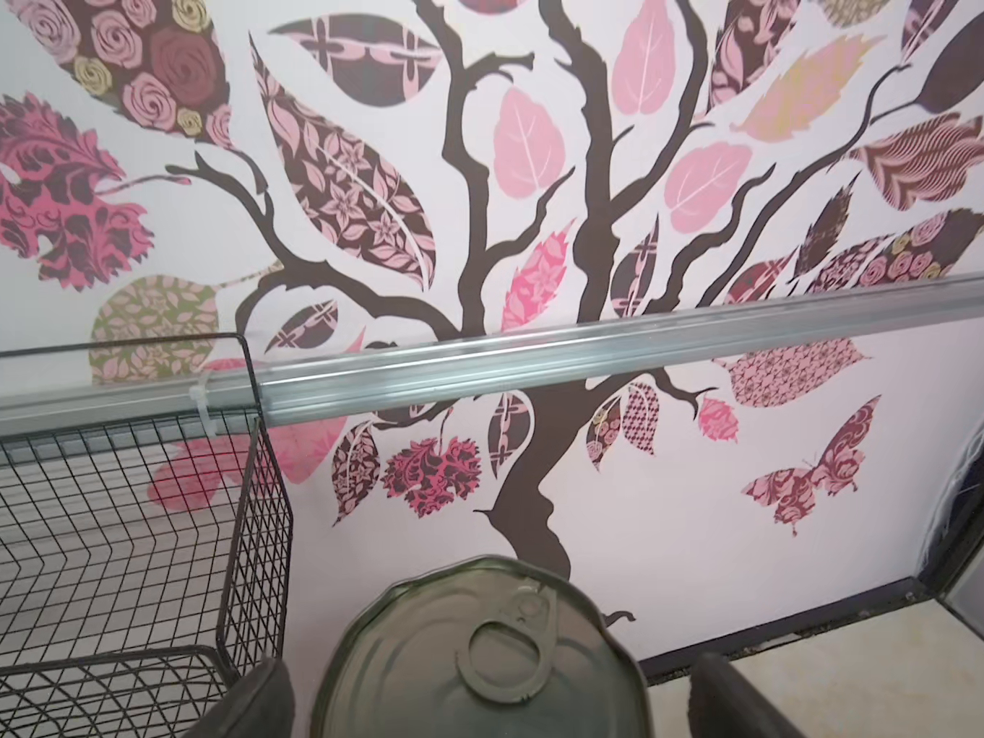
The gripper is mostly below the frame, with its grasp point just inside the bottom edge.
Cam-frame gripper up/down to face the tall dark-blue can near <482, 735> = Down.
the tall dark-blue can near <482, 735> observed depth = 10.3 cm.
